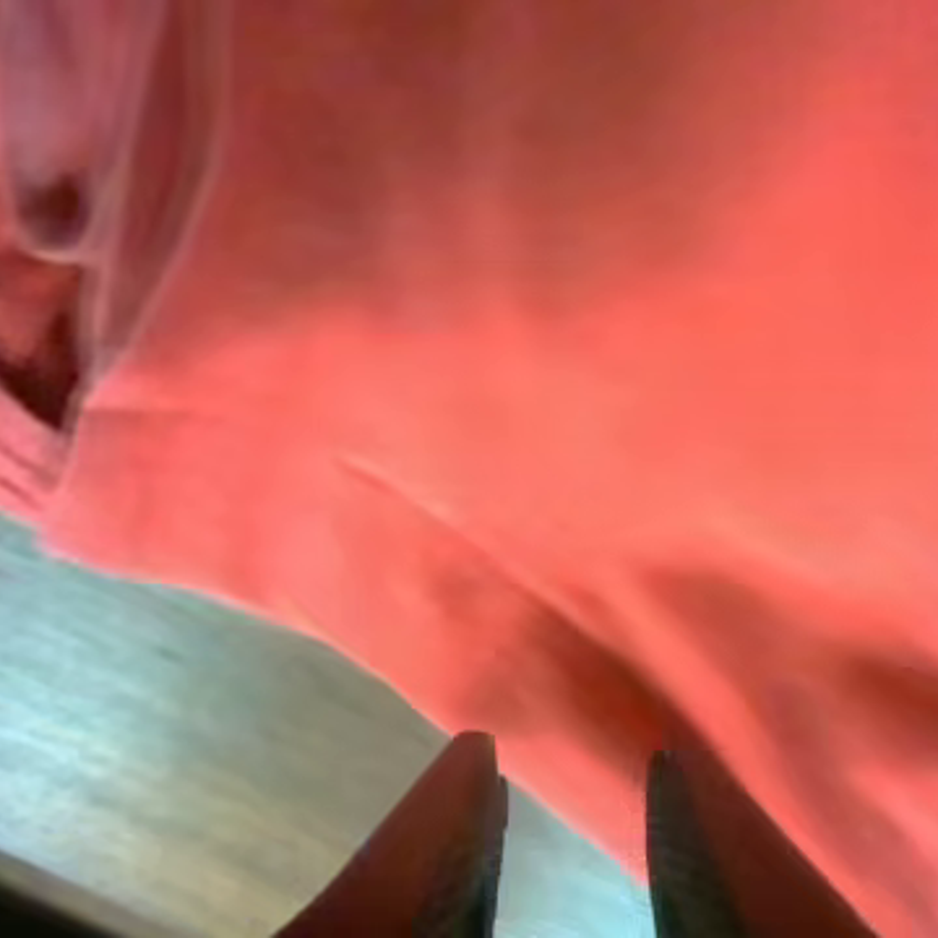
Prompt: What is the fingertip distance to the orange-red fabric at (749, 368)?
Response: 6.7 centimeters in a straight line.

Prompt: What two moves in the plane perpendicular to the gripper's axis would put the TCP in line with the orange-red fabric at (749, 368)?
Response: Go 2.7 centimeters to the right and 3.1 centimeters up.

